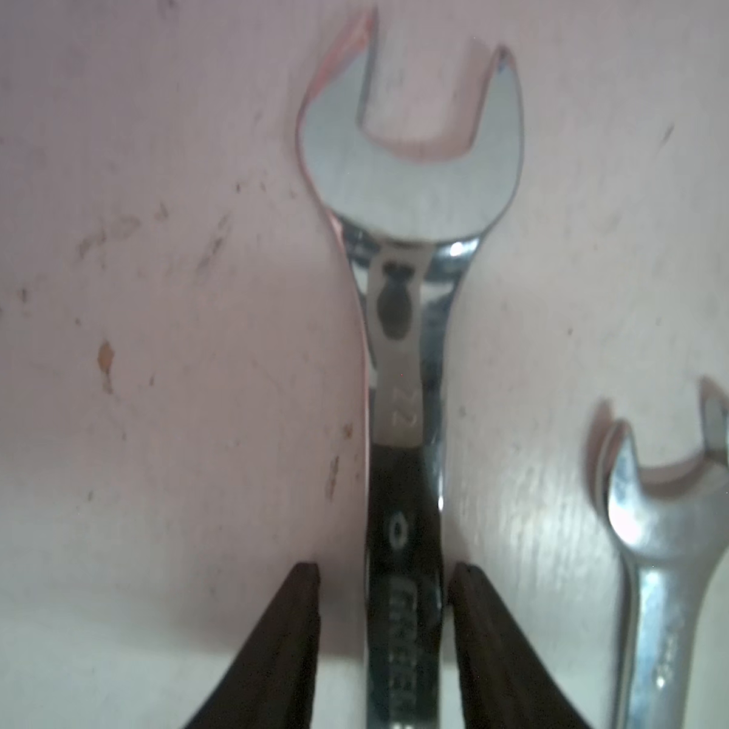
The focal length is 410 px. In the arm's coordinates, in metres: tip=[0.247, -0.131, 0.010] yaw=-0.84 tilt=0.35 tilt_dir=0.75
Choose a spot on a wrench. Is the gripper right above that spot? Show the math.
Wrench: at (409, 189)
Going straight down, the gripper lands at: (383, 589)
Gap right in the picture ≈ 0.006 m
Gap up in the picture ≈ 0.083 m
Picture right, in the arm's axes = (cos(yaw), sin(yaw)) = (cos(-0.84), sin(-0.84)) = (0.667, -0.745)
Picture up, in the arm's axes = (-sin(yaw), cos(yaw)) = (0.745, 0.667)
Move = gap right × picture right + gap up × picture up = 0.006 × (0.667, -0.745) + 0.083 × (0.745, 0.667) = (0.066, 0.051) m
Goal = tip + move = (0.247, -0.131) + (0.066, 0.051) = (0.313, -0.080) m
Length of the move = √(0.066² + 0.051²) = 0.083 m
Lined up (within 0.02 m)? 0.083 ≥ 0.02, so no
